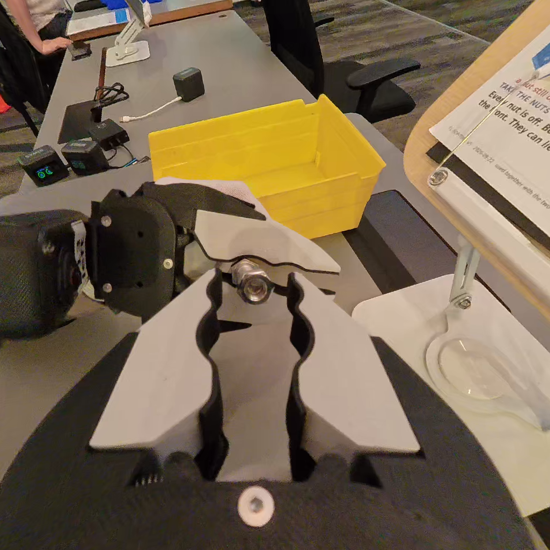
* **Euclidean the point at (x=537, y=124)–the grey desk located at (x=245, y=66):** 1033 millimeters
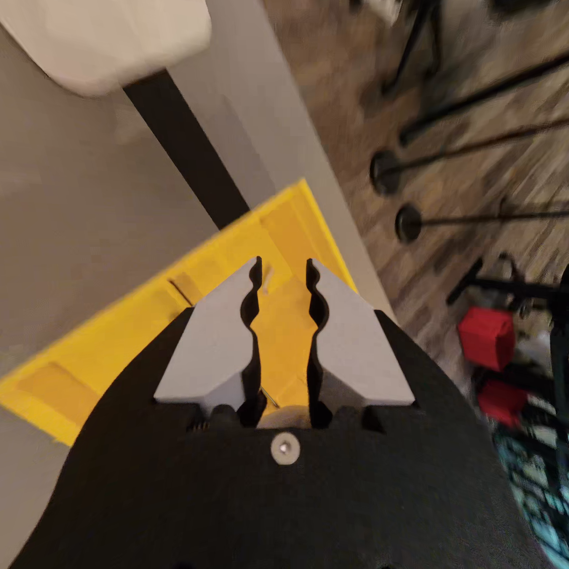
* **Euclidean the point at (x=565, y=244)–the point at (x=199, y=101):** 4808 millimeters
